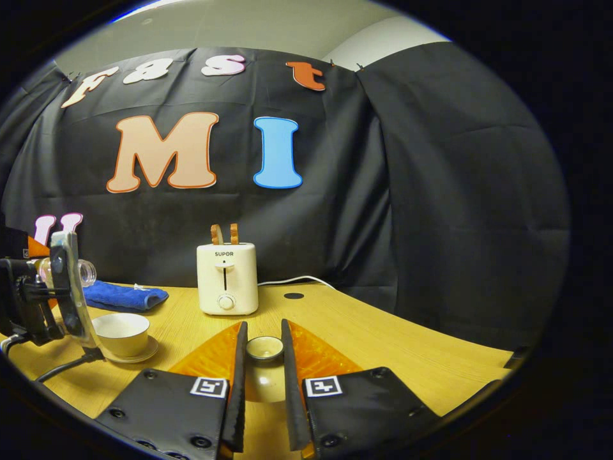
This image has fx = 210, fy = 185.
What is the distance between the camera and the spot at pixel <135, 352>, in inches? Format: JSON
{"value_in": 6}
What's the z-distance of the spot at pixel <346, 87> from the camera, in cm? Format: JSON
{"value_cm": 83}
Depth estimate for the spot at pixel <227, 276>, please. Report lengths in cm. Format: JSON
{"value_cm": 40}
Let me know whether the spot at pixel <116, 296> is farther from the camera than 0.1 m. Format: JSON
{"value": true}
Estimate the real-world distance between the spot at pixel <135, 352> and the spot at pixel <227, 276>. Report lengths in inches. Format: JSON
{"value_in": 11}
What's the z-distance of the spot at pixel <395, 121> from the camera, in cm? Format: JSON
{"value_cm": 78}
